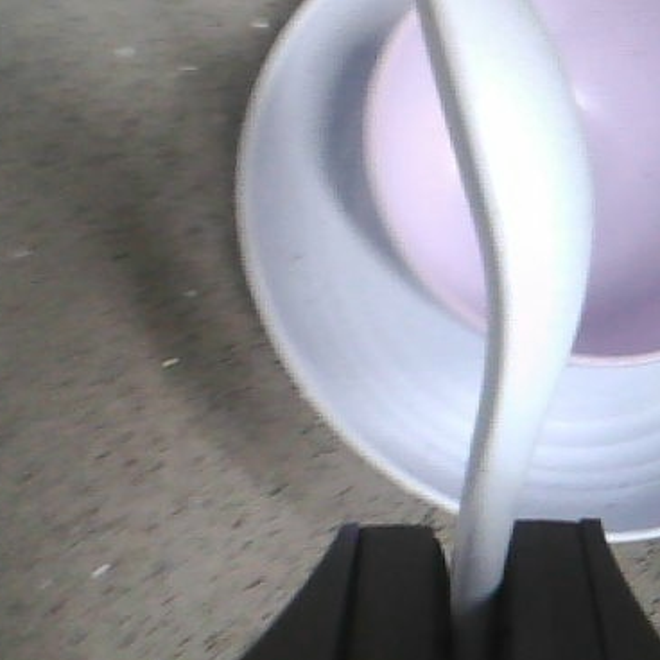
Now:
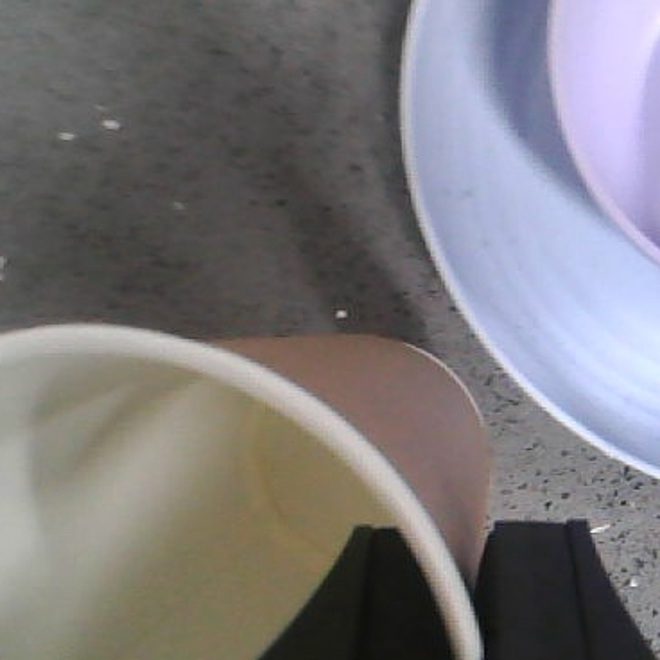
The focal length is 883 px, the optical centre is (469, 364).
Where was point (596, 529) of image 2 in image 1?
hidden
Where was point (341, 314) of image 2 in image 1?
[169, 363]
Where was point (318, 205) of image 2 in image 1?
[157, 261]
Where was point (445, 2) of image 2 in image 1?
[286, 94]
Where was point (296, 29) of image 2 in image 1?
[150, 107]
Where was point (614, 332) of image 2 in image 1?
[422, 388]
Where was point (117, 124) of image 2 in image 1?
out of view
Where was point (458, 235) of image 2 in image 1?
[285, 291]
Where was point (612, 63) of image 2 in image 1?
[427, 158]
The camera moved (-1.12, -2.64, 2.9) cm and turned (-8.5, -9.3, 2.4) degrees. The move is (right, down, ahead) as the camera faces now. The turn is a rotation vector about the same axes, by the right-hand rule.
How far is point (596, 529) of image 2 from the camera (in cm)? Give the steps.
Match in image 1: hidden, so can't triangulate
Depth ≈ 26.7 cm
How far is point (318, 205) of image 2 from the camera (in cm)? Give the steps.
Match in image 1: (157, 261)
Lens distortion: small
Corrected for the turn = (157, 261) rotated by (8.5, 9.3, -2.4) degrees = (298, 142)
Disparity in y = 142 - 205 = -63 px
Pixels from centre = 142 - 364 = -222 px
Depth = (focal length × move down - pixels from centre × move ahead) / disparity = (883 × (-2.64) - (-222) × 2.9) / (-63) = (-2331.12 - (-643.8)) / (-63) = -1687.32 / (-63) = 26.8 cm
